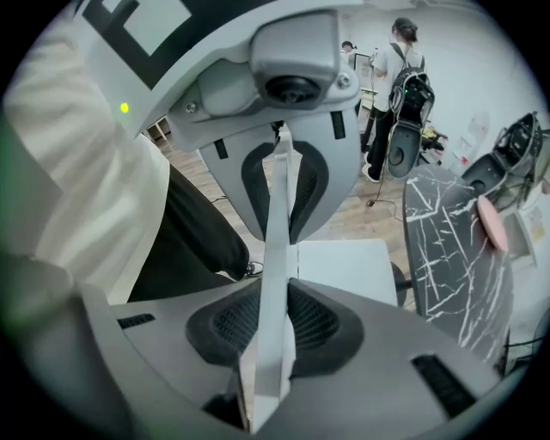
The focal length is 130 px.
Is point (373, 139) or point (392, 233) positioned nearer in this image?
point (392, 233)

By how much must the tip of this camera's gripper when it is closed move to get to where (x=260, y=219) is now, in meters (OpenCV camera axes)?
(-0.008, -0.051, 0.015)

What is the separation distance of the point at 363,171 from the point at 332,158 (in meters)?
1.586

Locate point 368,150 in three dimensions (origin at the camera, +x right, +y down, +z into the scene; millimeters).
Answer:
(1266, -926, 1479)

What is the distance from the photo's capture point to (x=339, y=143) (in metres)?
0.106

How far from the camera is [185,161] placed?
6.593 ft

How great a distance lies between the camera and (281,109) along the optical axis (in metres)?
0.104

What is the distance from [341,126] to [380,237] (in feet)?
3.712

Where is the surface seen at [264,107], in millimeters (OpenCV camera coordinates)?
(-12, -106, 104)

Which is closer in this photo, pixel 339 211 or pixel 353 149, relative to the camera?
pixel 353 149

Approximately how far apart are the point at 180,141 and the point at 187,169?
2.282 m

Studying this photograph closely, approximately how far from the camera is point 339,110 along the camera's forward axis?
10.3 cm

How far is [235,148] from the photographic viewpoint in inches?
4.11

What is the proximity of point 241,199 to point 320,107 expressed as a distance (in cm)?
12.0

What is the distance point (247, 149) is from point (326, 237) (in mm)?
976

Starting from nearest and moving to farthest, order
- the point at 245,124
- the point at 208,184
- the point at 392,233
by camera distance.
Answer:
the point at 245,124 → the point at 392,233 → the point at 208,184

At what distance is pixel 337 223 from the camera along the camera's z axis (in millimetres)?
1013

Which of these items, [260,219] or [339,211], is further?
[339,211]

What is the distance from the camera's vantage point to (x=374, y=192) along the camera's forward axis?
44.80 inches

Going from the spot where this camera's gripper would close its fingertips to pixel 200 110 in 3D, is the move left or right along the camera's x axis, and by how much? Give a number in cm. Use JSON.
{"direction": "left", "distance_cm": 7.5}

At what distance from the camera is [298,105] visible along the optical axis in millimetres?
103

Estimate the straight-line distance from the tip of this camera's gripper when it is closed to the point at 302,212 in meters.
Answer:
0.066

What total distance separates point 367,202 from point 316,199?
50.28 inches

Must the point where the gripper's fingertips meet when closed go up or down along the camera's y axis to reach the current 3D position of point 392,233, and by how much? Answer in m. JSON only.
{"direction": "down", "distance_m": 0.082}

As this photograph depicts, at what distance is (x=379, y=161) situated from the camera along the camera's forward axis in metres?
1.117

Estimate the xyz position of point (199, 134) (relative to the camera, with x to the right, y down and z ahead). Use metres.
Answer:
(-0.076, -0.082, 0.105)

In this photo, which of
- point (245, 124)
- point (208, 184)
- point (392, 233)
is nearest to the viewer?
point (245, 124)
